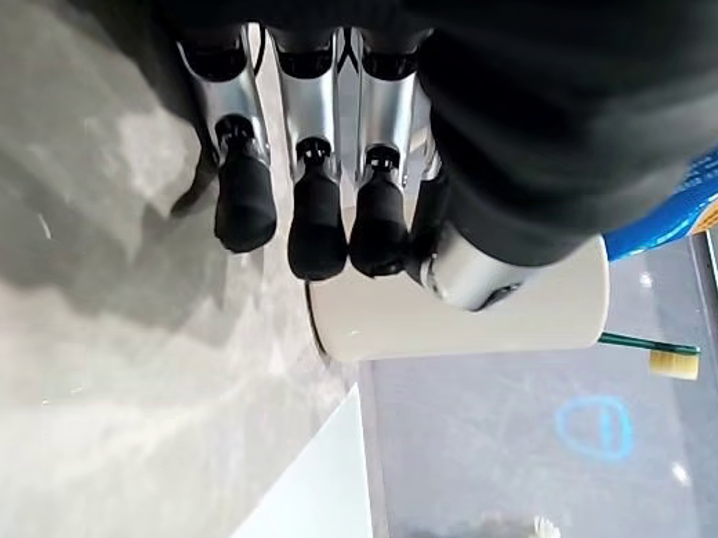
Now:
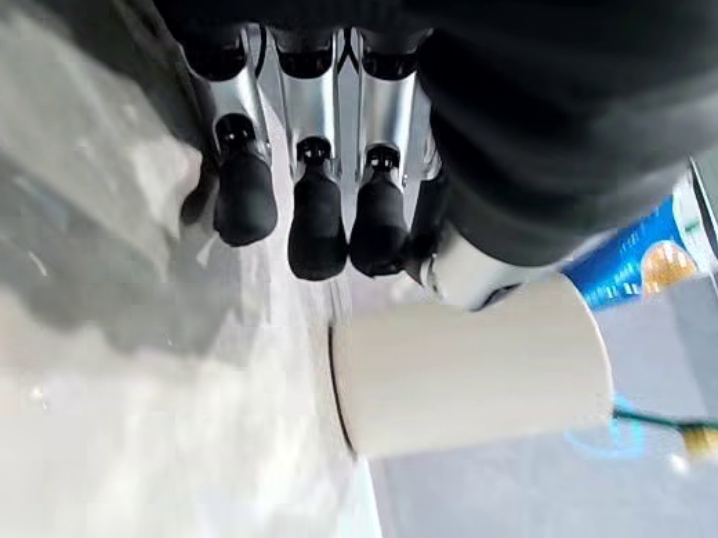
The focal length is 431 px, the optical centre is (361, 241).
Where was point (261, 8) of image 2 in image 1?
on the gripper
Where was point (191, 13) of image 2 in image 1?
on the gripper
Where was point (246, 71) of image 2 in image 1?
on the gripper
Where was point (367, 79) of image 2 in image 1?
on the gripper
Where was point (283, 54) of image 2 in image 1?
on the gripper
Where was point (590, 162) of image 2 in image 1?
on the gripper
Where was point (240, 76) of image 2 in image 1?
on the gripper
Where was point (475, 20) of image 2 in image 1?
on the gripper
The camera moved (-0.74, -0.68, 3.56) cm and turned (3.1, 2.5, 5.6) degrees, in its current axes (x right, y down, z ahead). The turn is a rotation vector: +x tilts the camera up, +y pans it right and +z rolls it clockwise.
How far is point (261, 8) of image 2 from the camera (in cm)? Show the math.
In image 1: it moves with the camera, so can't triangulate
Estimated depth ≈ 6.9 cm
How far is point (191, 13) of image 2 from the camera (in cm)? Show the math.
In image 1: it moves with the camera, so can't triangulate
Estimated depth ≈ 7.5 cm
